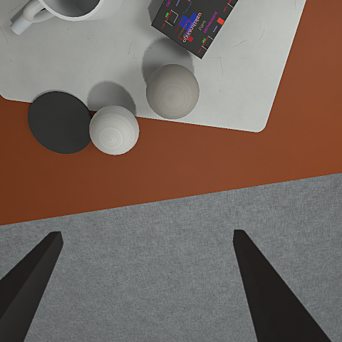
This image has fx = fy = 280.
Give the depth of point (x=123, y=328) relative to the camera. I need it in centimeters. About 166.8 centimeters
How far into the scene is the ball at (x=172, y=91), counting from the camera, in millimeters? About 337 millimeters
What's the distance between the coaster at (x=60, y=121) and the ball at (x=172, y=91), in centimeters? About 18.9 centimeters
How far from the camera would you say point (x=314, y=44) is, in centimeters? About 38.2 centimeters
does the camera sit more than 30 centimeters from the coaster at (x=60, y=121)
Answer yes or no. Yes
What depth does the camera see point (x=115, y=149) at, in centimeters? About 37.6 centimeters
